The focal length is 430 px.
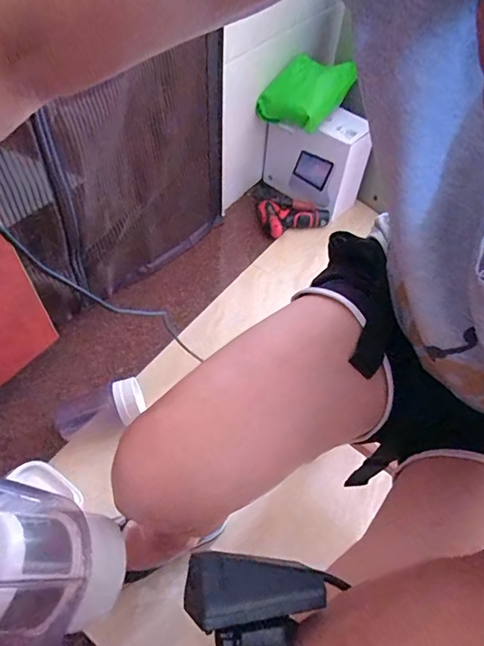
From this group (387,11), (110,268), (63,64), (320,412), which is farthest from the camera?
(110,268)

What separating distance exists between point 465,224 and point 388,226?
26.3 centimetres

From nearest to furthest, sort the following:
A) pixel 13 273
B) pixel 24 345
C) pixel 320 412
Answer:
pixel 320 412
pixel 13 273
pixel 24 345

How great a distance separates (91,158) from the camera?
0.712 m

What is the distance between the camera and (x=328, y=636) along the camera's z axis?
0.705 feet

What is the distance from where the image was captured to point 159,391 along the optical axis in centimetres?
92.7

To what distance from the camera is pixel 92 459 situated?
80.9cm

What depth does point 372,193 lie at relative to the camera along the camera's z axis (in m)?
1.298

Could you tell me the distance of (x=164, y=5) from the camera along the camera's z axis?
8.98 inches

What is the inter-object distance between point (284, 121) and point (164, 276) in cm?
50.6

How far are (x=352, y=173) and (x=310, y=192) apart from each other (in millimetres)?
126

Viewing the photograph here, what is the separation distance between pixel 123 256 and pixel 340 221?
25.93 inches

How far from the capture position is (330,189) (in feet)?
3.964

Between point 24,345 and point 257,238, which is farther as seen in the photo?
point 257,238

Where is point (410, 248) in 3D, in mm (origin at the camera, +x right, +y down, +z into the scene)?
(107, -47, 273)

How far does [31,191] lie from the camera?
2.099 feet

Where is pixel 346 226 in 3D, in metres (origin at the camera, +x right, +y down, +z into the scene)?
(0.312, -0.288, 1.285)

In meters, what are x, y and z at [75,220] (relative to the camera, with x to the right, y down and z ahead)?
(-0.296, -0.181, 0.764)

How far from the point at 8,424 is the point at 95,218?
17.20 inches

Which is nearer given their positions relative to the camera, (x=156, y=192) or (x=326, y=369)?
(x=326, y=369)

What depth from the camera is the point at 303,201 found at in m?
1.266

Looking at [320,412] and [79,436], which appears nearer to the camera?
[320,412]

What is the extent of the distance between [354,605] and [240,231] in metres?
1.062
